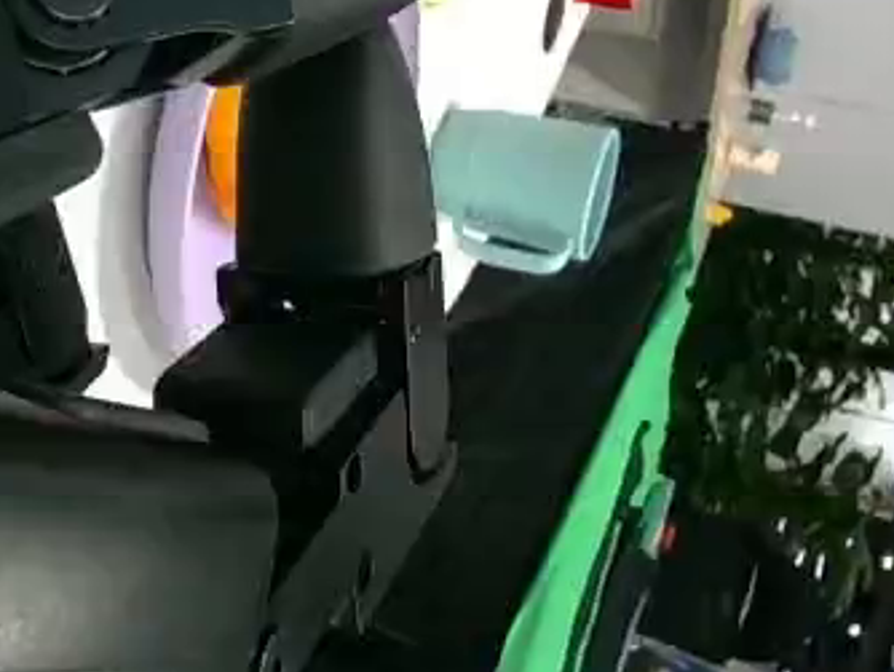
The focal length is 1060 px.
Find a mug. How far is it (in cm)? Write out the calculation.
Position in the image: (520, 183)
Opposite edges: (510, 268), (529, 117)
Size in the image = √((529 - 510)² + (268 - 117)²) = 152 px
Actual size ≈ 9.0 cm
Depth = focal length × actual size / size in the image = 1060 × 9.0 / 152 = 62.8 cm
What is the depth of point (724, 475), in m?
3.79
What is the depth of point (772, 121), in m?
2.36
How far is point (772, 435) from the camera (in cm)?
388.2
